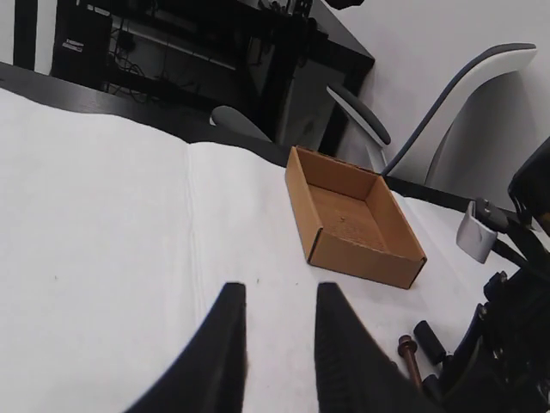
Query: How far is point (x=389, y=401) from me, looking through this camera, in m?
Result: ~0.074 metres
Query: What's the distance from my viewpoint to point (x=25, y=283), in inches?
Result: ~10.9 inches
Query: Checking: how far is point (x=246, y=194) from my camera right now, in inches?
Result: ~17.7 inches
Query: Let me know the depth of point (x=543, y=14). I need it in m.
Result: ~0.586 metres
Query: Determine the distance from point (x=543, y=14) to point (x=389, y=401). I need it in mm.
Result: ~678 millimetres
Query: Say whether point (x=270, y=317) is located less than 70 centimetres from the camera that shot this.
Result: yes
